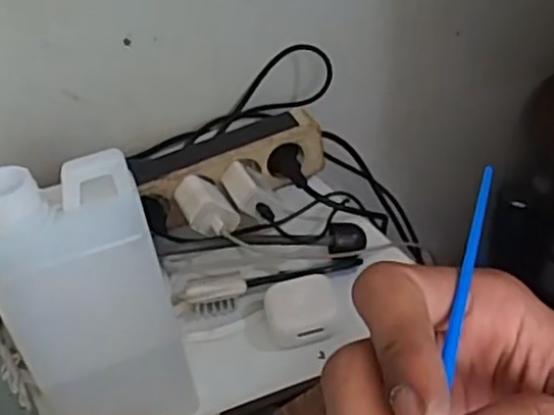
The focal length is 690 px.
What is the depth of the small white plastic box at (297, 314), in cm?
52.0
